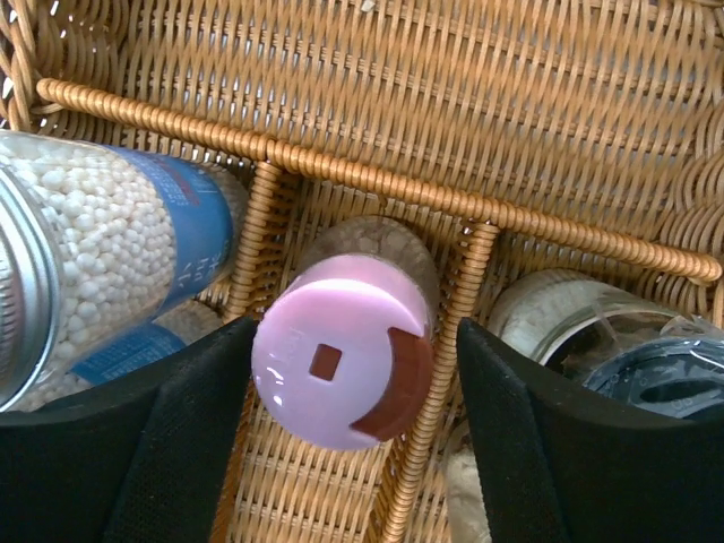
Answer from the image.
| the basket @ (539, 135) camera distance (mm) | 201 |
| the basket left/right from fingers (mm) | 81 right |
